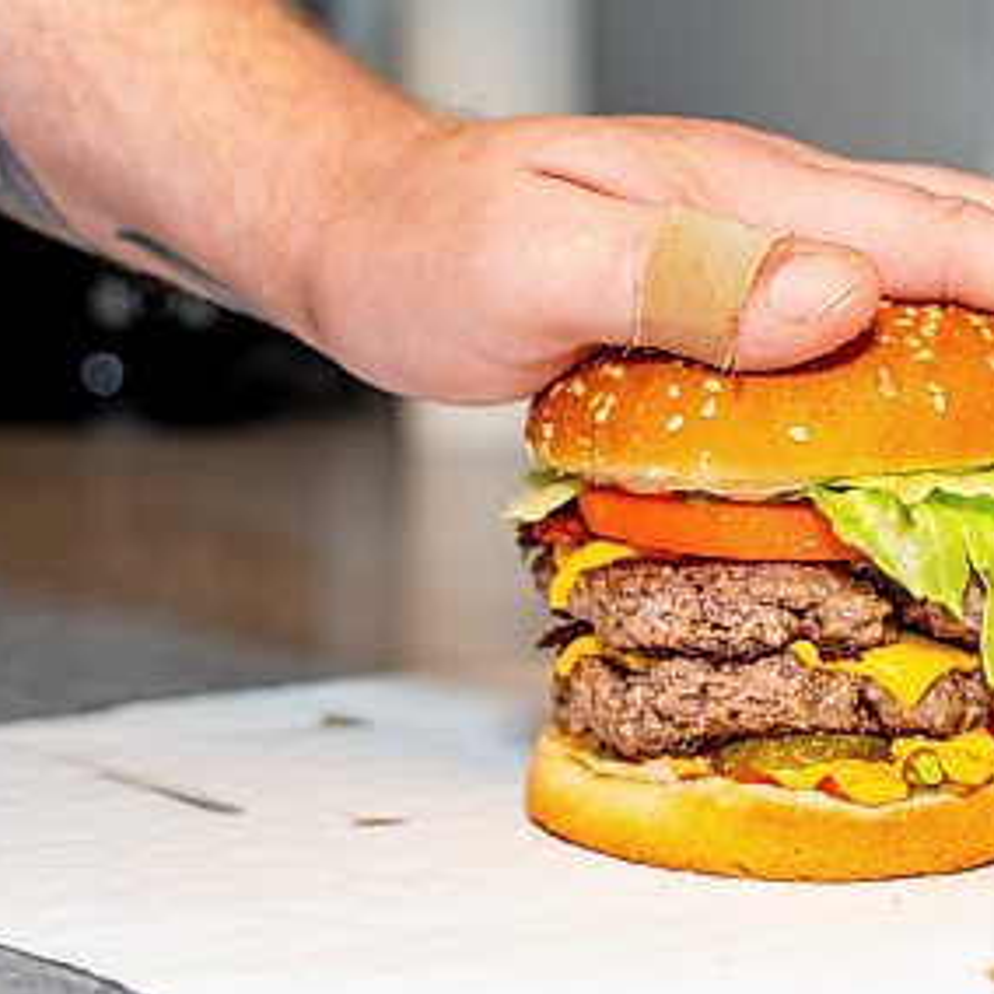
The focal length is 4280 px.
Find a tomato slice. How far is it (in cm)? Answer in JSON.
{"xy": [715, 526], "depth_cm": 74.2}
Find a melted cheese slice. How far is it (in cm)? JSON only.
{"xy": [894, 666], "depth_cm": 74.0}
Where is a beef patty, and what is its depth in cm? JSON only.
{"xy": [838, 701], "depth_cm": 74.0}
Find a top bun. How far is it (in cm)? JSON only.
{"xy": [848, 407], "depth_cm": 72.8}
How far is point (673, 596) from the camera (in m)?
0.745
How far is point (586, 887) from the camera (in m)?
0.727
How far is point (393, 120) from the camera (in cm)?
79.6
